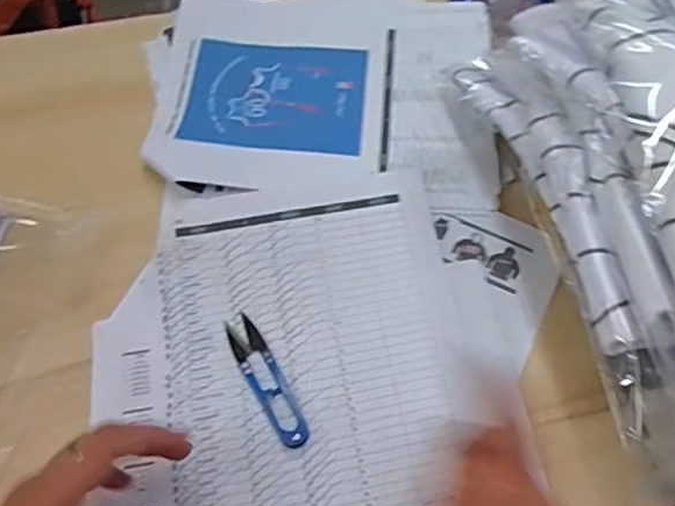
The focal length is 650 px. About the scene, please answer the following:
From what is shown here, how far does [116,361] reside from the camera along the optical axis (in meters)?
0.463

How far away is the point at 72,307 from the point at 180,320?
0.079m

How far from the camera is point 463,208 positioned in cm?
50.3

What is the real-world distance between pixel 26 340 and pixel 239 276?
14.8 centimetres

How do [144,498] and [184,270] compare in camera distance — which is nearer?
[144,498]

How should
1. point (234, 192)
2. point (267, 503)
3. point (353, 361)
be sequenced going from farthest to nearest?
point (234, 192), point (353, 361), point (267, 503)

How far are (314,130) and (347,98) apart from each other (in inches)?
1.75

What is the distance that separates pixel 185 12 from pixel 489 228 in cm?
34.3

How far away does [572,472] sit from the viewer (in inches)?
15.67

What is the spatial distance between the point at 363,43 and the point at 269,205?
0.193 m

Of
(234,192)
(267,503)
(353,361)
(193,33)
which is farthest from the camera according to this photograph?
(193,33)

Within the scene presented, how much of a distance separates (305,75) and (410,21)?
114mm

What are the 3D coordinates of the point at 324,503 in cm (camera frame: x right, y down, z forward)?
(-0.7, 15.7, 40.6)

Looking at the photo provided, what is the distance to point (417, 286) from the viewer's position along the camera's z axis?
471mm

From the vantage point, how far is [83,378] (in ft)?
1.515

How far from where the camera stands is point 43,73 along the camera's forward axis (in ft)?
2.004

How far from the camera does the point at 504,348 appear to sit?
44.6 cm

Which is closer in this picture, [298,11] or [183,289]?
[183,289]

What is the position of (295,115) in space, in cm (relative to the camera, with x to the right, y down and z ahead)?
(-3.3, -11.6, 55.8)

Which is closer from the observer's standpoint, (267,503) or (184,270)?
(267,503)

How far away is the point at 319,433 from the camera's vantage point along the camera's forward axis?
1.406 ft

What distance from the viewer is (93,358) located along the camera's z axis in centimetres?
46.7

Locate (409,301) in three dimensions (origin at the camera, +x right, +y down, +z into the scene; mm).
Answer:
(54, 36, 466)
